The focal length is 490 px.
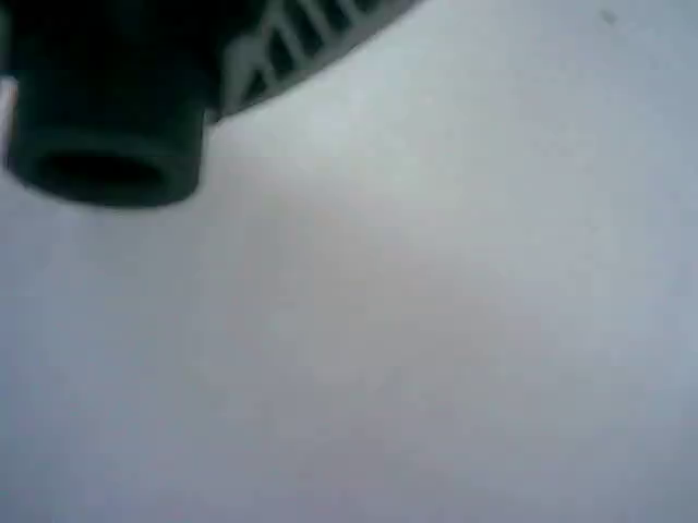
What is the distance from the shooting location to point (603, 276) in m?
0.155

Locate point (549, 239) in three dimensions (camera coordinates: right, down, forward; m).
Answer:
(0.063, -0.004, 0.152)

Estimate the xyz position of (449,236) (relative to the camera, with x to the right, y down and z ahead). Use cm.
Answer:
(3.3, -0.5, 15.2)

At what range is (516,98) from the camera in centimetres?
14.0

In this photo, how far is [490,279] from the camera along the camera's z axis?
0.156m

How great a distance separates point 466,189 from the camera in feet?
0.484

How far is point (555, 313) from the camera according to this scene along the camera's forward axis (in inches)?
6.25

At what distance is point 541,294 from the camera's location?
15.7 cm

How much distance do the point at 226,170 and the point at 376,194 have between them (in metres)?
0.045

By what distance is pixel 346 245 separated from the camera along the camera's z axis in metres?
0.153

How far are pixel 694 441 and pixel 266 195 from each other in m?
0.169

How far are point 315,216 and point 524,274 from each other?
0.221 ft

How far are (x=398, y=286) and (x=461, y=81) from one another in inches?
2.49

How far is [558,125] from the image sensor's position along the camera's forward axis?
5.58 inches
